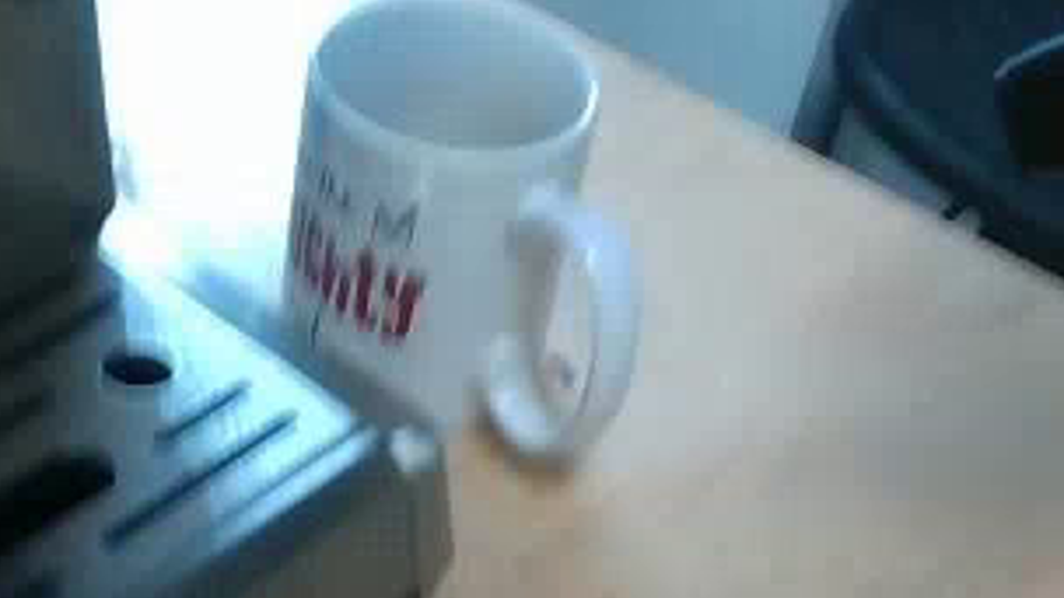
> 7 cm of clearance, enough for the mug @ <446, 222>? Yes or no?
No
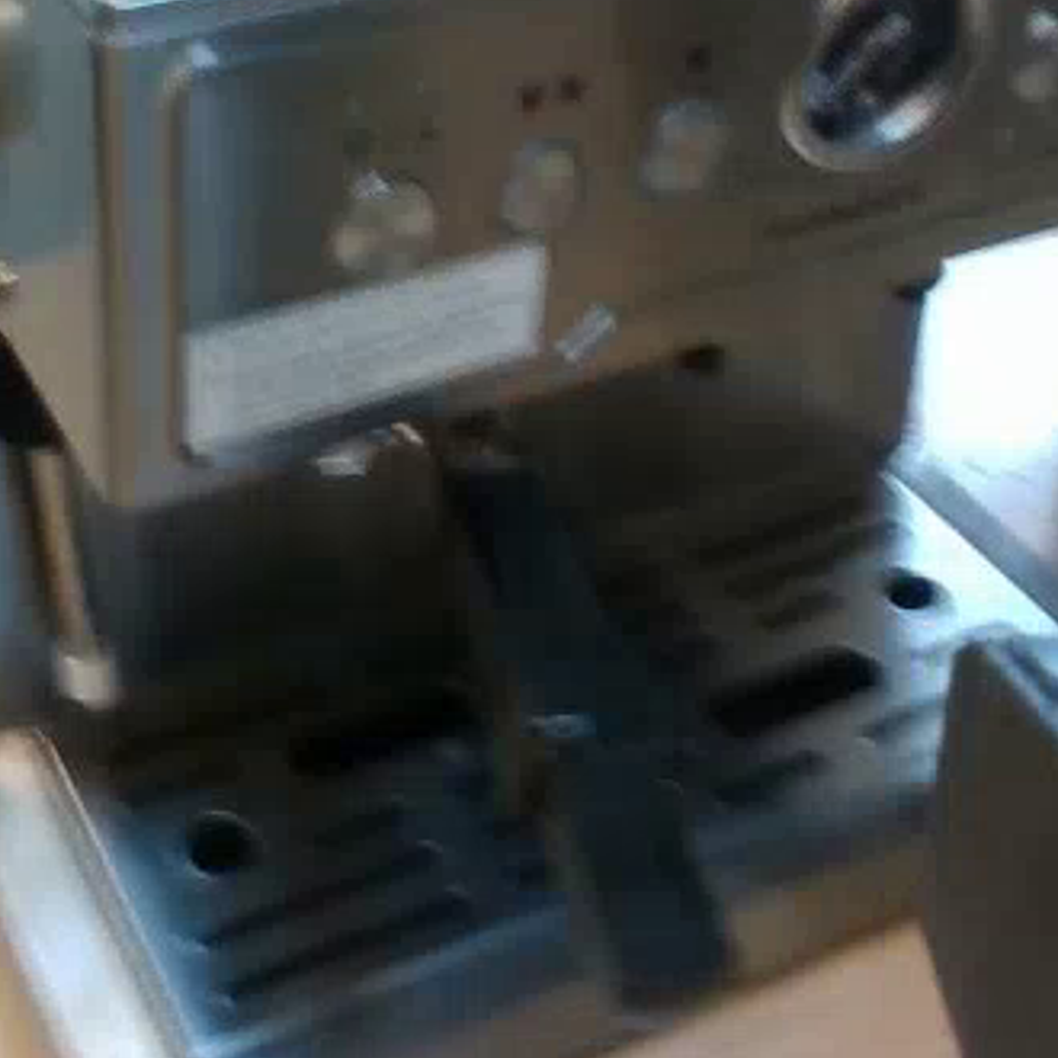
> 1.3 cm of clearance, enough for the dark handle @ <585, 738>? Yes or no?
No
